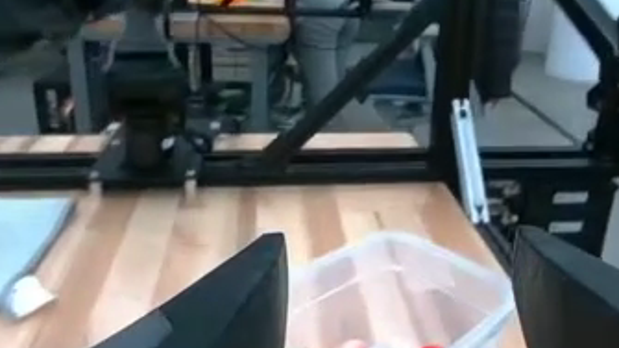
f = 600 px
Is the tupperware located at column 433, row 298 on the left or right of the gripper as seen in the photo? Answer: right
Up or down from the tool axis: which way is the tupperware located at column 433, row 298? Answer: down
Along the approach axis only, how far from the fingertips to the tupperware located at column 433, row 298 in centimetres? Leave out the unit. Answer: 27.6
